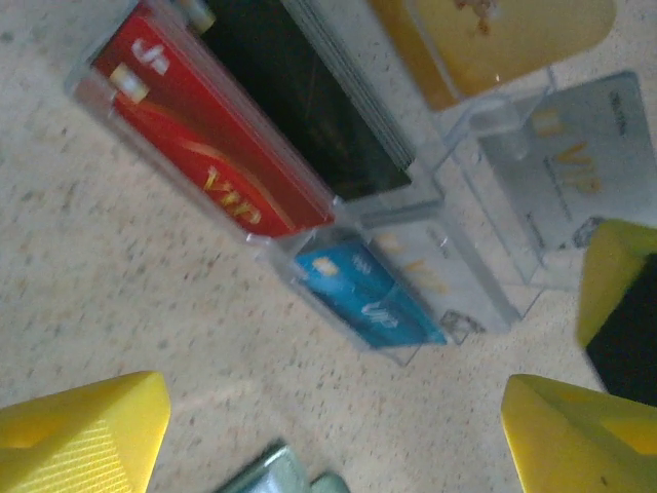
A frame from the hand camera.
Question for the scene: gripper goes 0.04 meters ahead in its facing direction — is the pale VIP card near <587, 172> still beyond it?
Yes.
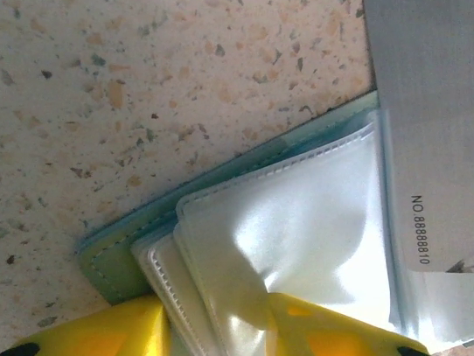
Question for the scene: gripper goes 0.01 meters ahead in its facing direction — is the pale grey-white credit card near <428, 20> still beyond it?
Yes.
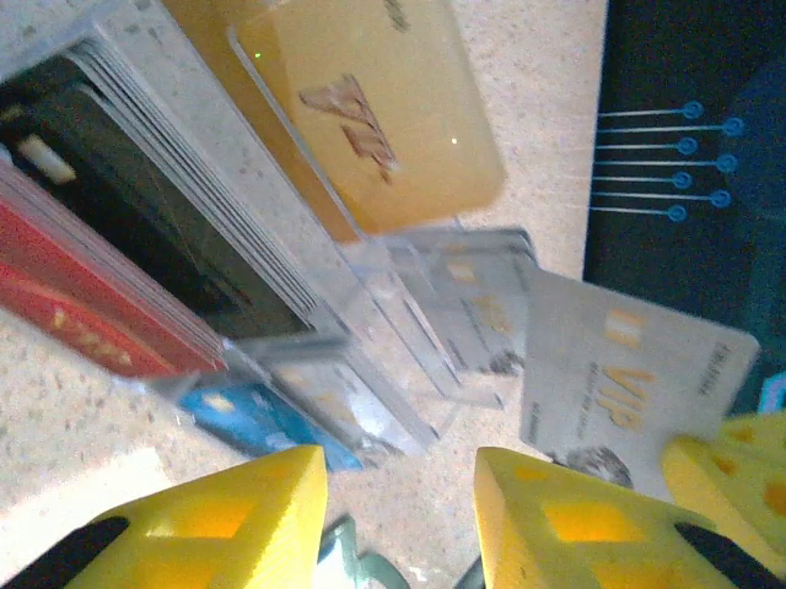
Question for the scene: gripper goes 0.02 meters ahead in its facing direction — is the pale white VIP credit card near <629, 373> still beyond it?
Yes.
